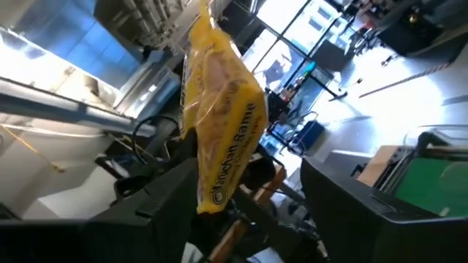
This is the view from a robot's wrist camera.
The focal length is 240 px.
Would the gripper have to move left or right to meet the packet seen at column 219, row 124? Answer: Confirmed: left.
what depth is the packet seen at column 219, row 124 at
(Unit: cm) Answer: Estimated at 15.9 centimeters.
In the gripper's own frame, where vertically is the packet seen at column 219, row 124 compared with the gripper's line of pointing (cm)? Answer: Approximately 0.4 centimeters up.
